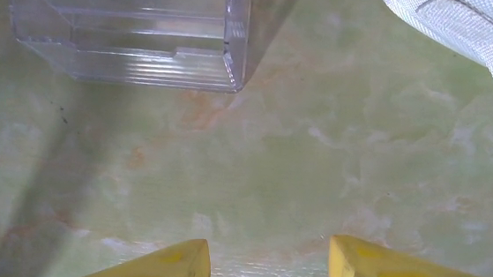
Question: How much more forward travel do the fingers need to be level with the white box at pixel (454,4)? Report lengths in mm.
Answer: 65

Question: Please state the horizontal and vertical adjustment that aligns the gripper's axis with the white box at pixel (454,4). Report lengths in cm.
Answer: right 7.0 and up 5.8

